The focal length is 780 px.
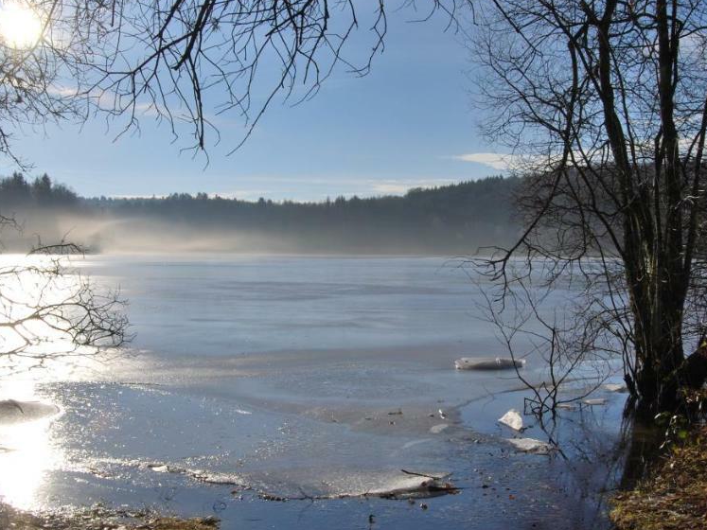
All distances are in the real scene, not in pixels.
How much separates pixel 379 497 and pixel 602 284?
19.1 feet

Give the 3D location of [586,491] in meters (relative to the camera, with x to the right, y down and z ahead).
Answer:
(2.04, 1.99, 6.86)

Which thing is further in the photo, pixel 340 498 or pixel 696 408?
pixel 696 408

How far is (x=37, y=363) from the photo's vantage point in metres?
13.1

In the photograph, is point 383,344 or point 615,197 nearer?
point 615,197

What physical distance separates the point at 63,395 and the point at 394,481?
18.3 feet

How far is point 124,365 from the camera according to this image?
12704 mm

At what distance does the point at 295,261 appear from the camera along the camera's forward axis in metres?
57.5

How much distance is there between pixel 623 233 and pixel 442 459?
4.30 m

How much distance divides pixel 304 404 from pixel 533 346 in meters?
7.05

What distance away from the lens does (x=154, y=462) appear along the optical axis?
740 cm

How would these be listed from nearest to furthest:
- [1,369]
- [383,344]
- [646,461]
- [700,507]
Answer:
[700,507] → [646,461] → [1,369] → [383,344]

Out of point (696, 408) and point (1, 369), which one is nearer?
point (696, 408)

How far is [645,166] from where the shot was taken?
945cm

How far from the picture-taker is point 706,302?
8793 millimetres

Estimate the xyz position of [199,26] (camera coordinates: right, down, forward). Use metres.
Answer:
(-0.61, -0.94, 3.09)

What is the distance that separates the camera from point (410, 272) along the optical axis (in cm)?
4223

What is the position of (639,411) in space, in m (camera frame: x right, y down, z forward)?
(3.66, 1.88, 10.10)

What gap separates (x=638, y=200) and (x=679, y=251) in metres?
0.90

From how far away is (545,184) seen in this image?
935 centimetres

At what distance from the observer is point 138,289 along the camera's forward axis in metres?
28.0

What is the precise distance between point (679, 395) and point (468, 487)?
3.62 metres

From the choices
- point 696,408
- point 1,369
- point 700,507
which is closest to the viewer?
point 700,507
